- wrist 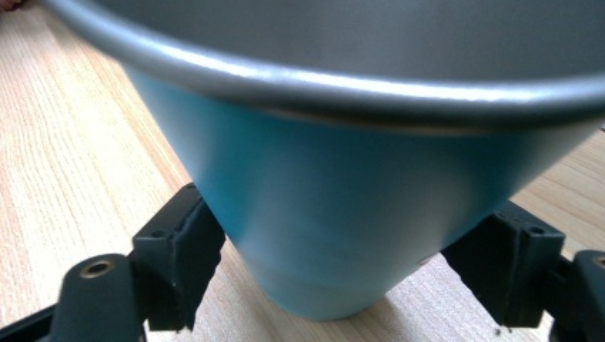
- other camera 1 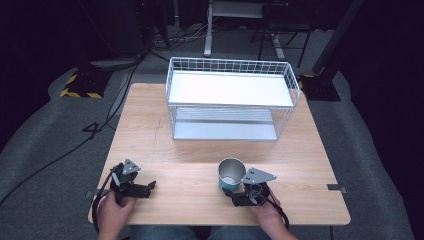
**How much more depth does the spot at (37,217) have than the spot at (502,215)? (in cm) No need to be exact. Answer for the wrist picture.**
7 cm

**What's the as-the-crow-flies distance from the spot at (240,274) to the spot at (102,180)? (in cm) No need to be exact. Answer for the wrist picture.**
9 cm

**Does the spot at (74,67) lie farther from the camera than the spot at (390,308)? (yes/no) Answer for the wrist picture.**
yes

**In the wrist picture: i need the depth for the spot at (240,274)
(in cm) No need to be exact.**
13 cm

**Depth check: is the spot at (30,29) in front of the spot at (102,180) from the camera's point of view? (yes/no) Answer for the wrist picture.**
no

